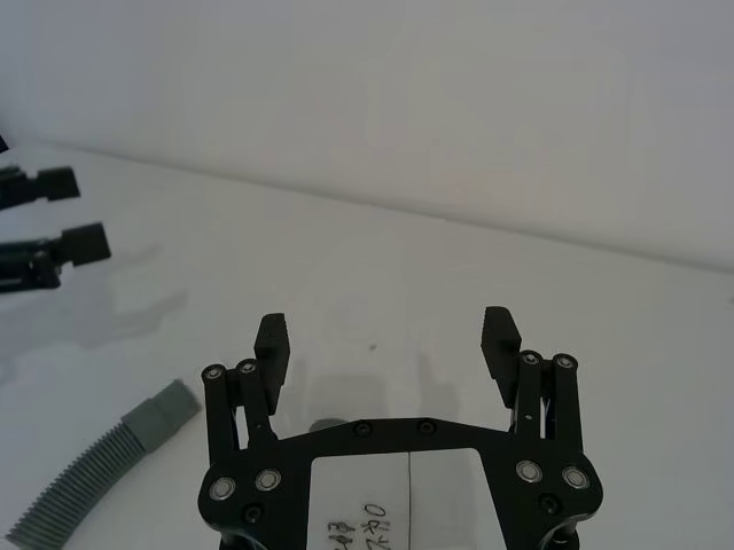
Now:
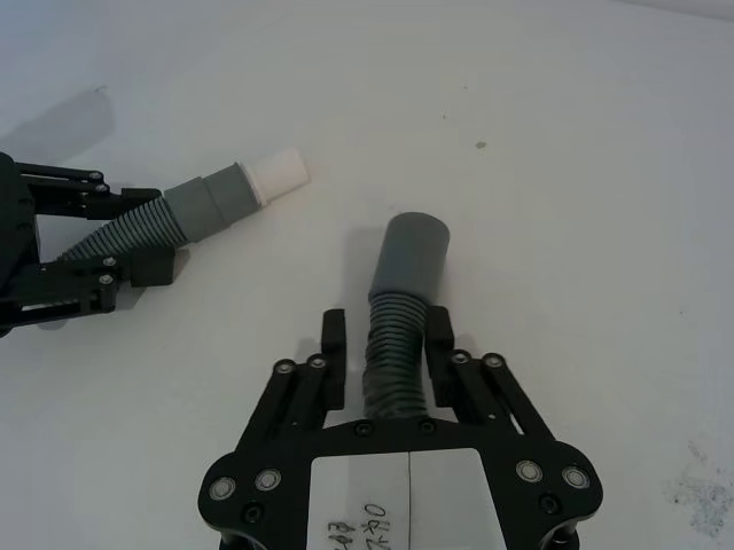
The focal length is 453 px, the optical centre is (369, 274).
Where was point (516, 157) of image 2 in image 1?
[392, 368]
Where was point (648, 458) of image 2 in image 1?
out of view
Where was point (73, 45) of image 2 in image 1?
hidden
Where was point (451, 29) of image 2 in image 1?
[344, 265]
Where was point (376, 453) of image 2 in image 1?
on the gripper
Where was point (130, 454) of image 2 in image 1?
out of view
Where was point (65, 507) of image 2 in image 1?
out of view
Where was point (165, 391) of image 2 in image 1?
out of view
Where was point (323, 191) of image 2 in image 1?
hidden
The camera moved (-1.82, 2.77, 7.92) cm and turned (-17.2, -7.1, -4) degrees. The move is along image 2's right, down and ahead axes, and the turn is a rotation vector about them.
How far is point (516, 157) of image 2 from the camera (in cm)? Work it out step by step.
Match in image 1: (392, 368)
Lens distortion: small
With the camera's turn undone = (392, 368) rotated by (17.2, 7.1, 4) degrees = (447, 234)
Disparity in y = 234 - 157 = 77 px
Pixels from centre = 234 - 274 = -40 px
Depth = (focal length × move down - pixels from centre × move ahead) / disparity = (453 × 2.77 - (-40) × 7.92) / 77 = (1254.81 - (-316.8)) / 77 = 1571.61 / 77 = 20.4 cm
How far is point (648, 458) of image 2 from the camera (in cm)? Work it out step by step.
Match in image 1: out of view, so can't triangulate
Depth ≈ 14.3 cm
